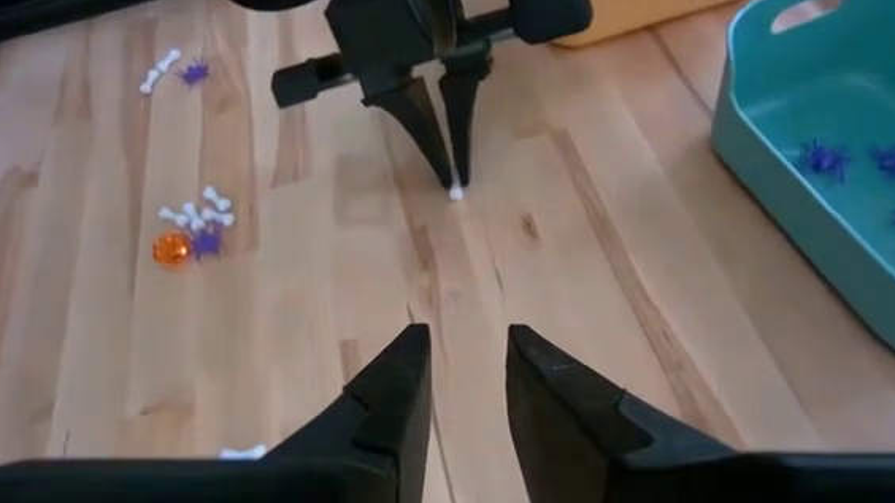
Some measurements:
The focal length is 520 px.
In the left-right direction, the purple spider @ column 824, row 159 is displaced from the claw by twenty-two centimetres to the right.
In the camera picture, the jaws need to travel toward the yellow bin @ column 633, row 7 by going up.
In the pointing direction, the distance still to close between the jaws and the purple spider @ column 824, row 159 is twenty-one centimetres.
